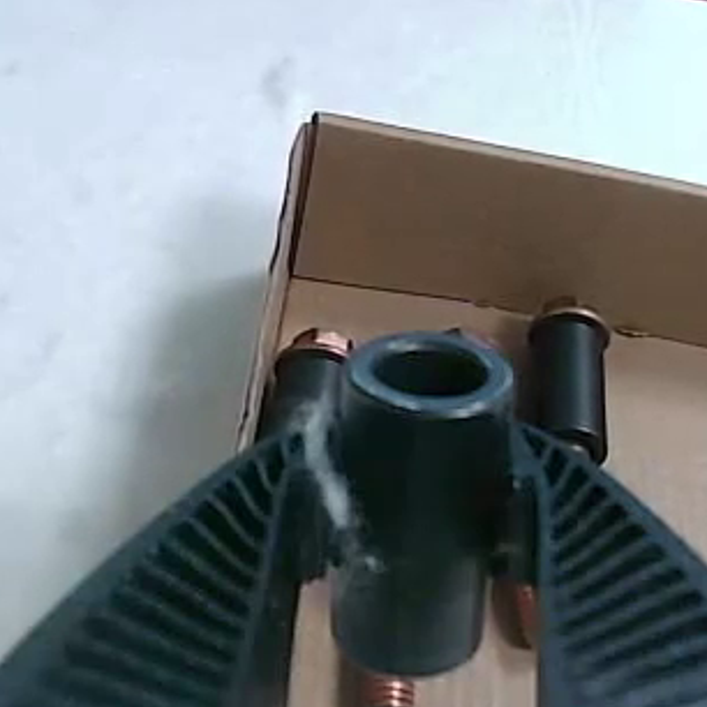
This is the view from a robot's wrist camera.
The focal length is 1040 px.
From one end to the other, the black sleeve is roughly 4 cm.
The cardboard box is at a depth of 28 cm.
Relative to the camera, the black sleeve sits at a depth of 12 cm.
